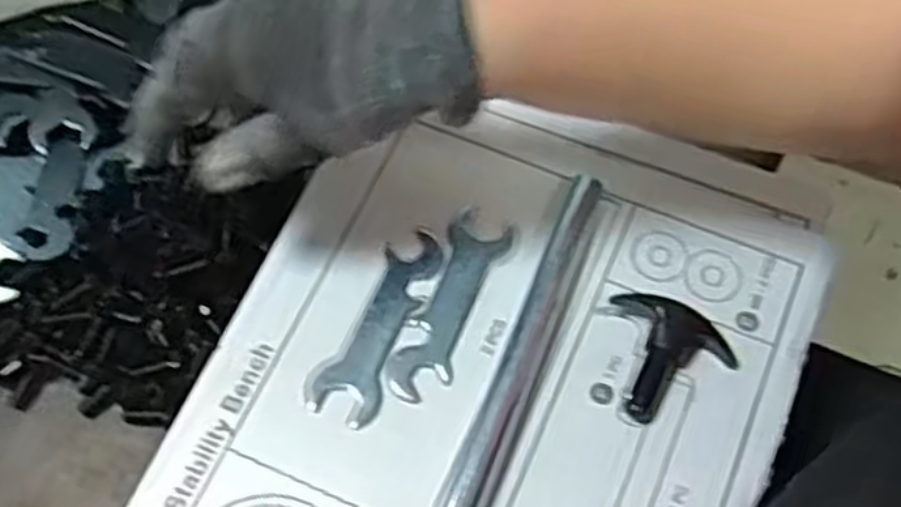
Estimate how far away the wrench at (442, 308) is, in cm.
41.4
